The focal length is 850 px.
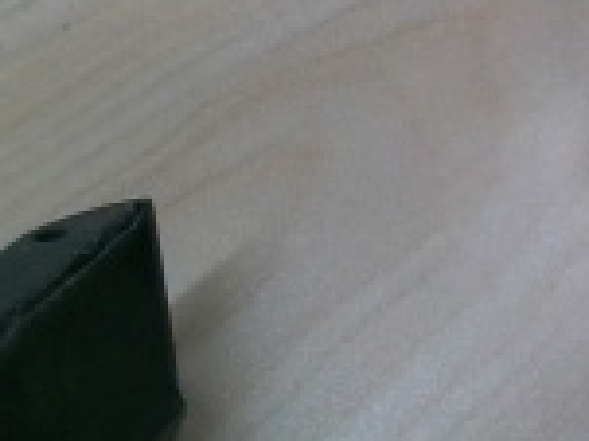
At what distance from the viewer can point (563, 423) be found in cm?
9.1

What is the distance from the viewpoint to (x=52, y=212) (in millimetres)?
115

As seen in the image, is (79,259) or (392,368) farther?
(392,368)

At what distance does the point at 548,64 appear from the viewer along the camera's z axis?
0.109 m

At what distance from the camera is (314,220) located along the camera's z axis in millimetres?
107

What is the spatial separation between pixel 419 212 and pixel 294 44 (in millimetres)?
31

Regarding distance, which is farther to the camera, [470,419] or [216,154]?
[216,154]

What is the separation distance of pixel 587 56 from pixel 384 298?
4.3 centimetres

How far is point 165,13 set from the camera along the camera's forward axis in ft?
0.408

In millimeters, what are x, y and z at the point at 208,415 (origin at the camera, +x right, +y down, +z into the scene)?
(-9, 22, 100)

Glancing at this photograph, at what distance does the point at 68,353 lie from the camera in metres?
0.073

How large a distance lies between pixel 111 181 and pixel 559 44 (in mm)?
61

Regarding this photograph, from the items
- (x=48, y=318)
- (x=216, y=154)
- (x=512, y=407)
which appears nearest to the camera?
(x=48, y=318)

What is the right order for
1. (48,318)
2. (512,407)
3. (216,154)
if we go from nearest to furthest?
(48,318)
(512,407)
(216,154)

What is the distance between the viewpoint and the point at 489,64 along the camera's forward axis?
4.36 inches

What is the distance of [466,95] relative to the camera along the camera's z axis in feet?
0.360

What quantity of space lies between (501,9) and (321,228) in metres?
0.040

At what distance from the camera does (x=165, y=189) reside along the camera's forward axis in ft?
0.370

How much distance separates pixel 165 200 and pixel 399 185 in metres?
0.029

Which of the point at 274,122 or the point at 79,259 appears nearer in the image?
the point at 79,259

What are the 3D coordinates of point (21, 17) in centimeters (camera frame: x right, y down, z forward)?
(-3.7, -2.9, 12.9)

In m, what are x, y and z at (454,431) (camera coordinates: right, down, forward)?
(0.018, 0.023, 0.093)

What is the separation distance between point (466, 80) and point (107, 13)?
5.2 centimetres
